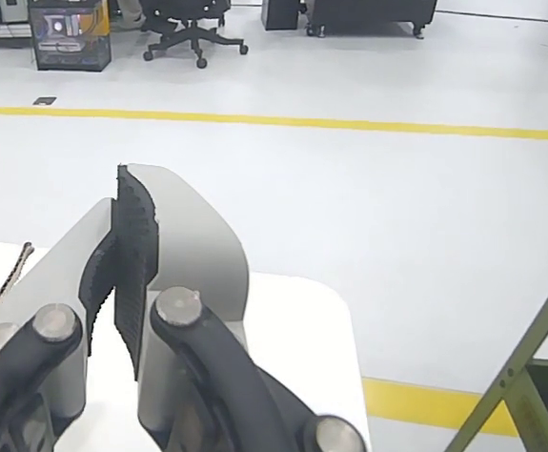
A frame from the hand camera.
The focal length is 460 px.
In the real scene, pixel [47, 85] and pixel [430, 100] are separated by two hundred ten centimetres, point to point.
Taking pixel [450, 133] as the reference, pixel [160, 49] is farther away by forty-nine centimetres.
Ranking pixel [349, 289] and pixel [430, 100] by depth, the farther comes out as pixel [430, 100].
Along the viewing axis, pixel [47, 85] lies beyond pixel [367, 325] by one hundred six centimetres.
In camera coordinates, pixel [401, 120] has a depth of two hundred thirty-nine centimetres.
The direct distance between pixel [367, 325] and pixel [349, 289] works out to thirteen centimetres.
